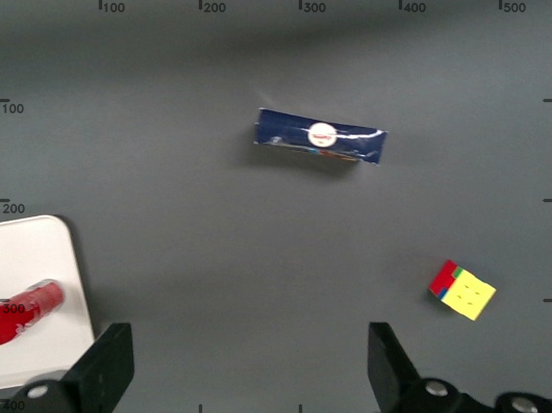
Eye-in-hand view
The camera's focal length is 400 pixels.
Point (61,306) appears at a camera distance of sixty-four centimetres.
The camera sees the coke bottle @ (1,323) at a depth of fifty-one centimetres.
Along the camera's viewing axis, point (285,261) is sixty-three centimetres out.
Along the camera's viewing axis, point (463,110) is sixty centimetres out.
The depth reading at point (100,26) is fifty-eight centimetres.
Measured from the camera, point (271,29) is fifty-eight centimetres away.
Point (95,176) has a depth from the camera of sixty-one centimetres.
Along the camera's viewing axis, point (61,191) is sixty-one centimetres out.
